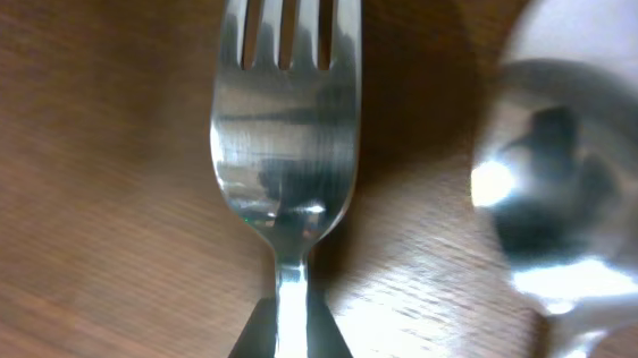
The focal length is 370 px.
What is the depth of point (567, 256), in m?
0.083
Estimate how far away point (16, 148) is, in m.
0.096
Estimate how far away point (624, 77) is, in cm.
6.9
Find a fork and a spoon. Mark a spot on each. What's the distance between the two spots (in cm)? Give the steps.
Fork: at (284, 131), depth ≈ 7.5 cm
Spoon: at (563, 171), depth ≈ 7.6 cm
Difference in the image plane ≈ 5.9 cm
Depth difference = 7.6 - 7.5 = 0.1 cm
Straight-line distance = √(difference in the image plane² + depth difference²) = √(5.9² + 0.1²) = 5.9 cm
